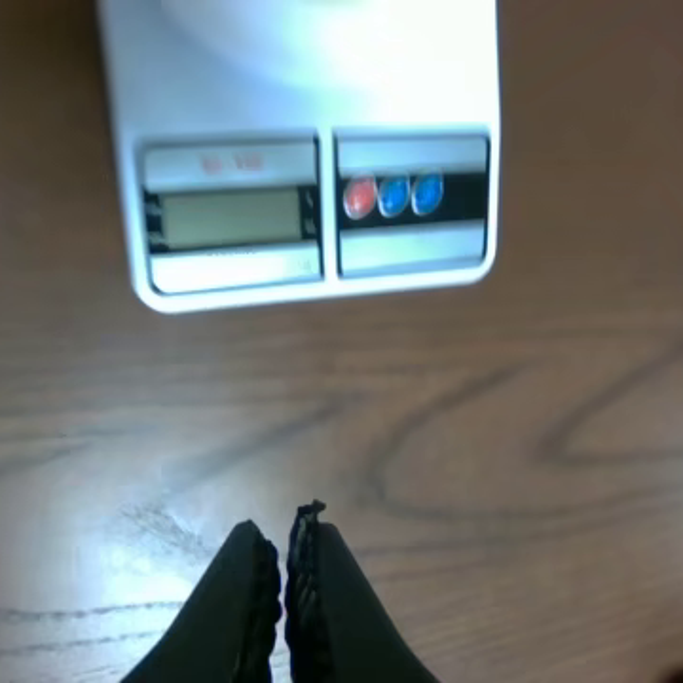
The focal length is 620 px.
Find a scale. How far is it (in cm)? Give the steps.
Position in the image: (306, 107)
Endpoints: (115, 157), (498, 143)
Apparent size = sqrt((498 - 115)**2 + (157 - 143)**2) = 383 px
Real size ~ 15.2 cm
Distance from the camera = focal length * real size / apparent size = 620 * 15.2 / 383 = 24.6 cm
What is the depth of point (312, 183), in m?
0.235
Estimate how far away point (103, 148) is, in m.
0.232
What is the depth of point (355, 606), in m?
0.067
